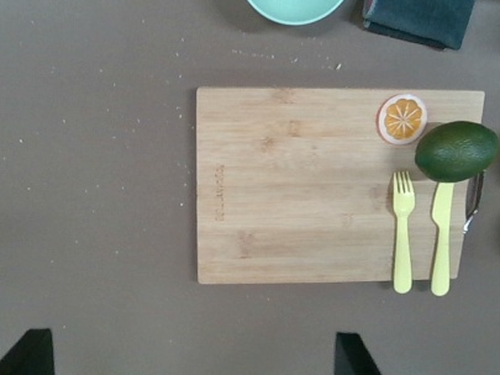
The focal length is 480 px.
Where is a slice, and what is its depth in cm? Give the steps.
Pixel: (404, 112)
Edges: (402, 94), (402, 143)
Size in pixels = 143 - 94 = 49 px
Physical size ≈ 5.6 cm
Depth = focal length * physical size / size in pixels = 480 * 5.6 / 49 = 54.9 cm
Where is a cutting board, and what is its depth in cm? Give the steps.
Pixel: (296, 164)
Edges: (340, 89), (340, 280)
Size in pixels = 280 - 89 = 191 px
Physical size ≈ 23.5 cm
Depth = focal length * physical size / size in pixels = 480 * 23.5 / 191 = 59.1 cm
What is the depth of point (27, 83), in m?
0.527
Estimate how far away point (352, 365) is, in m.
0.126
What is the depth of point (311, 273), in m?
0.588
